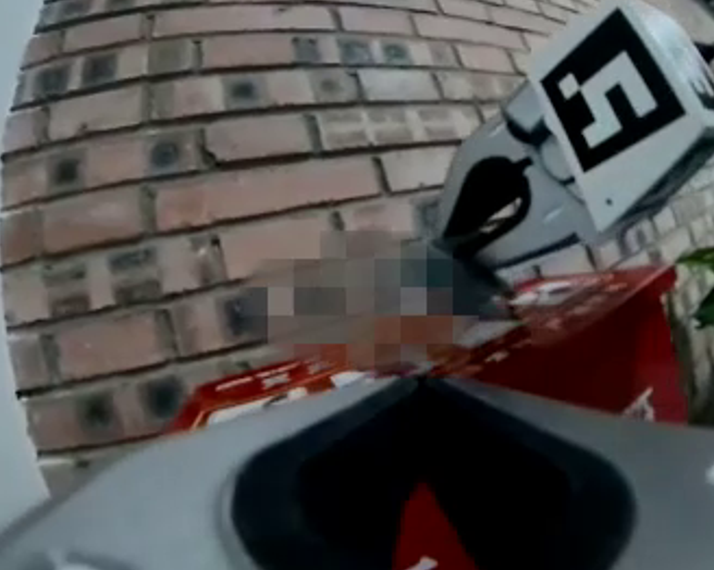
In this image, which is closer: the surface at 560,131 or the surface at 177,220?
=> surface at 560,131
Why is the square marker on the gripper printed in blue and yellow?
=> It's actually black and white.
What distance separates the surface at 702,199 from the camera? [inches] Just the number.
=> 22.8
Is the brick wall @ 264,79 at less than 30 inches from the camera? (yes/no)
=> Yes
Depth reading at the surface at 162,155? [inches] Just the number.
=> 11.7
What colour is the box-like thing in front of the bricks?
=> Mostly red.
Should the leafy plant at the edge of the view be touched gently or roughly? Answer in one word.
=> Gently
